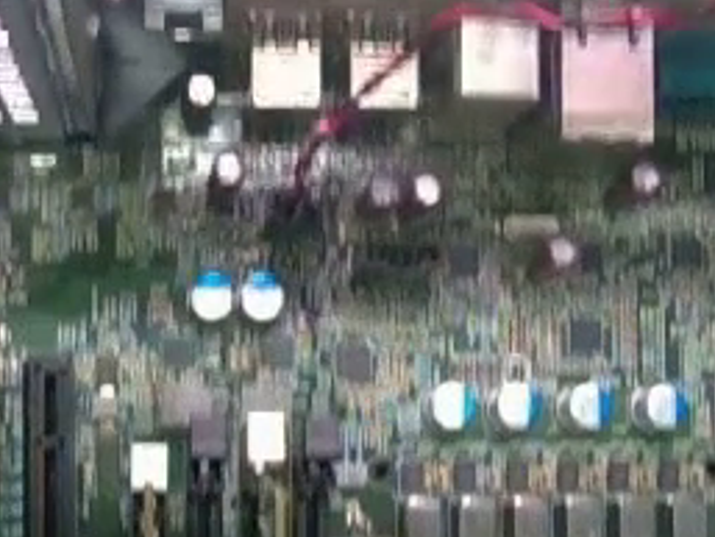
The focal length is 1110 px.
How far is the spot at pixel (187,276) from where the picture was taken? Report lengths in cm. 21.1 centimetres
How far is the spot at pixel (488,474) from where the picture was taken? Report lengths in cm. 21.5 centimetres
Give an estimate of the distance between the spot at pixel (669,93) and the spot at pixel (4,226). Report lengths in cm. 13.1 centimetres
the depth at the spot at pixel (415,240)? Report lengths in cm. 21.9 centimetres
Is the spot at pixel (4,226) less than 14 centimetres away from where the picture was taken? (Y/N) N
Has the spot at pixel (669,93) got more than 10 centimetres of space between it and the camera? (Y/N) Y
